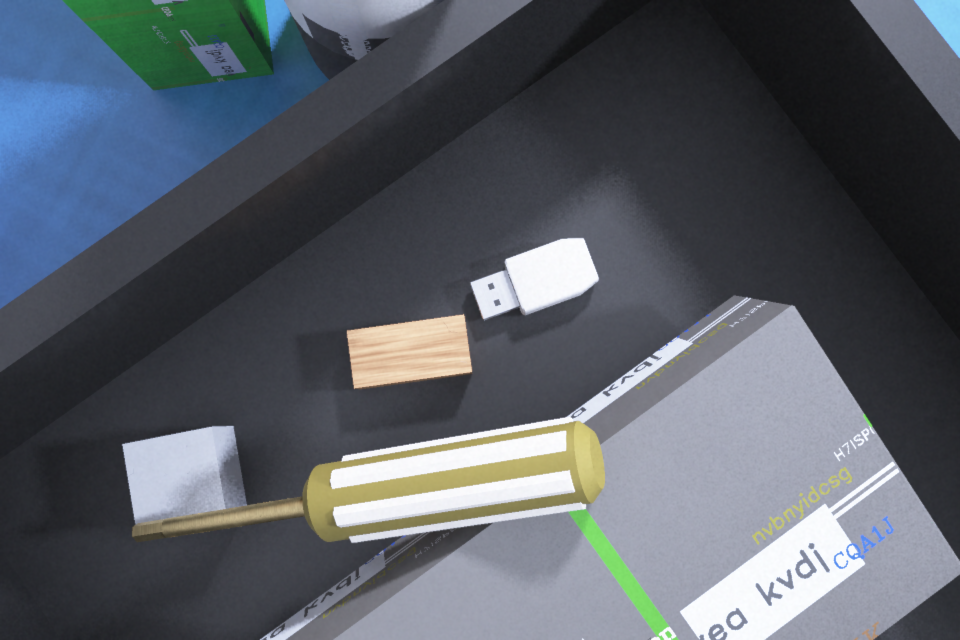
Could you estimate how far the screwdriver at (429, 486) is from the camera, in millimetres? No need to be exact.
249 mm
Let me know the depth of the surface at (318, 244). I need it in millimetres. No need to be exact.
321 mm
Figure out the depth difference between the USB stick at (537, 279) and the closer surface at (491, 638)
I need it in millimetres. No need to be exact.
51 mm
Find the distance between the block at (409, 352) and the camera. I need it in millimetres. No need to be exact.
304 mm
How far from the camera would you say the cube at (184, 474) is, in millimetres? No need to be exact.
289 mm
